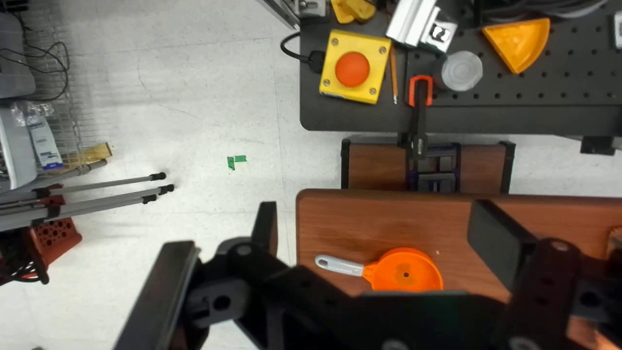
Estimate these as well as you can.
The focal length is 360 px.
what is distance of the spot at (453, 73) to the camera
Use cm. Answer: Approx. 41.0 centimetres.
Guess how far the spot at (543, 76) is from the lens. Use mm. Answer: Approx. 442 millimetres.
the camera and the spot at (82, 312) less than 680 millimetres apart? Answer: Nope.
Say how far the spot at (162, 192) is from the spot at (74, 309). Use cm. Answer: Approx. 78.7 centimetres.
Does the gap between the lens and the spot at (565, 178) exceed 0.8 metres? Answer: Yep.
